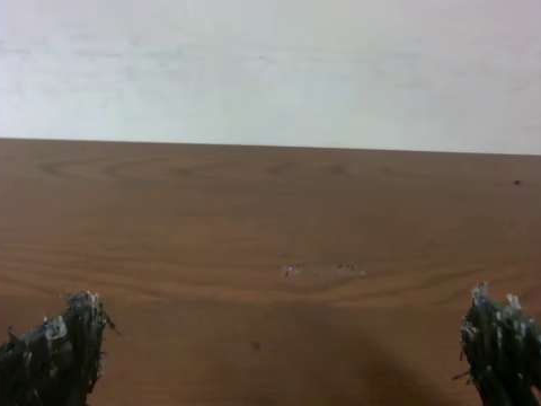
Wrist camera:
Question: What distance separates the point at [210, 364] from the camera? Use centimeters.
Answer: roughly 27.0 centimeters

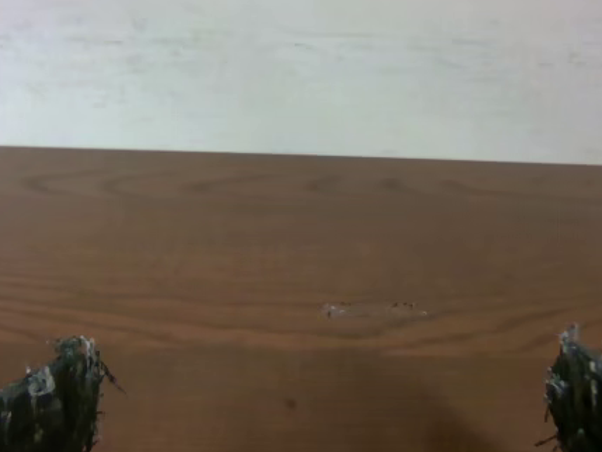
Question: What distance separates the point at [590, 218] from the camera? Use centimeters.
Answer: roughly 49.0 centimeters

